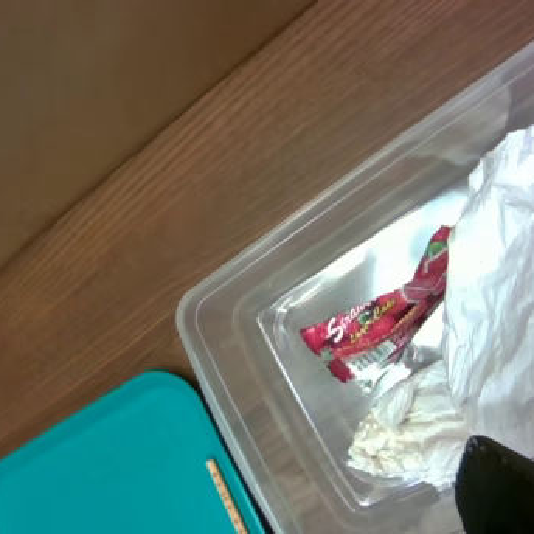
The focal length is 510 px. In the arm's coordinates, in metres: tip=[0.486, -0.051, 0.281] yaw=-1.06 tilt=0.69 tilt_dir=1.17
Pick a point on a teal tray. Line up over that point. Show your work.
Teal tray: pixel (103, 491)
Going straight down, the gripper lands at: (398, 364)
Gap right in the image ≈ -0.260 m
Gap up in the image ≈ -0.125 m
Image right, in the arm's axes = (cos(yaw), sin(yaw)) = (cos(-1.06), sin(-1.06)) = (0.489, -0.872)
Image up, in the arm's axes = (-sin(yaw), cos(yaw)) = (0.872, 0.489)
Move = gap right · image right + gap up · image up = -0.260 · (0.489, -0.872) + (-0.125) · (0.872, 0.489) = (-0.236, 0.166) m
Target = tip + move = (0.486, -0.051) + (-0.236, 0.166) = (0.250, 0.115) m
Distance to move = √((-0.236)² + 0.166²) = 0.289 m
Lined up already (within 0.02 m)? 0.289 ≥ 0.02, so no
